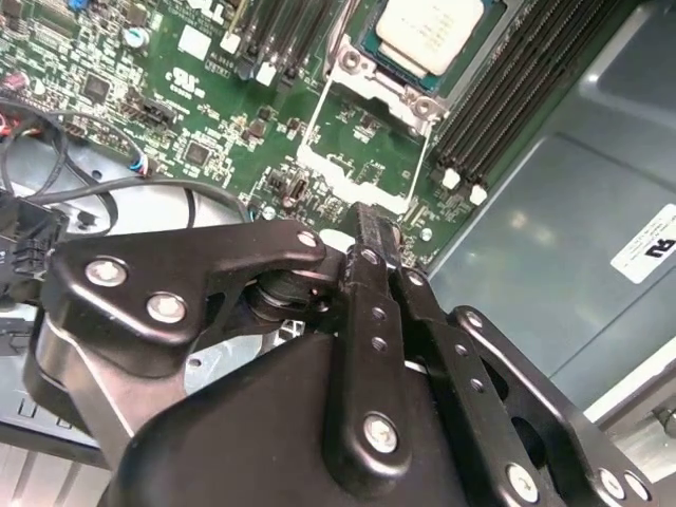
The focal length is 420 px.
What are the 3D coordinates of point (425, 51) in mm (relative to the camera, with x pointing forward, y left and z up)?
(214, -46, 103)

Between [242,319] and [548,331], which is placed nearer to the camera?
[242,319]

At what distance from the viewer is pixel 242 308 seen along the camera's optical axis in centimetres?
10.9

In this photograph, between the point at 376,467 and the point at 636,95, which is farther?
the point at 636,95

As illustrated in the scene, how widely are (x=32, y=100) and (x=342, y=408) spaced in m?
0.249

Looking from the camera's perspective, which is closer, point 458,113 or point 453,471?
point 453,471

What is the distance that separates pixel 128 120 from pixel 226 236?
173mm

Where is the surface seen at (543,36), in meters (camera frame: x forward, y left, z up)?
(0.221, -0.110, 0.115)

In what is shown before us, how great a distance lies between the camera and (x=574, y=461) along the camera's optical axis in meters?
0.085

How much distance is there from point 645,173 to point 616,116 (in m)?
0.043

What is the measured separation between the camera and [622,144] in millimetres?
190

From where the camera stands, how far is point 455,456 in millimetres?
73

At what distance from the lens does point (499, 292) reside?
22.1cm

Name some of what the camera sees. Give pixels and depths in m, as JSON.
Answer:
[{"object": "cpu", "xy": [428, 30], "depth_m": 0.209}]

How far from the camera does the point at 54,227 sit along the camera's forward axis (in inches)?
7.83

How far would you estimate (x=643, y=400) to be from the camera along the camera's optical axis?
0.140 m

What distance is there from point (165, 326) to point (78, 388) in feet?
0.058

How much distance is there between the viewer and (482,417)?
76 millimetres
